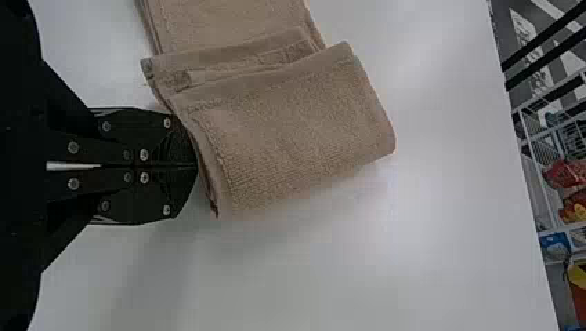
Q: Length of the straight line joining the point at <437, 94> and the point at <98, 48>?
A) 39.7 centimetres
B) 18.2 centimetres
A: A)
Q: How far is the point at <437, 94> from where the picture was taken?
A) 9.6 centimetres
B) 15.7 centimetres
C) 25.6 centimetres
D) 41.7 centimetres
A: D)
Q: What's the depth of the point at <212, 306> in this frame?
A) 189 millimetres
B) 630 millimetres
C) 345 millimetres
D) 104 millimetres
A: A)
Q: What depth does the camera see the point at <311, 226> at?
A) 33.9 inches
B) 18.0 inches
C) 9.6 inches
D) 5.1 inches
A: C)
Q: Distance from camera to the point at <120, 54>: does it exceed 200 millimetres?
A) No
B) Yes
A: B)
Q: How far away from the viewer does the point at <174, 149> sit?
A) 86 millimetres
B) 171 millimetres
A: B)
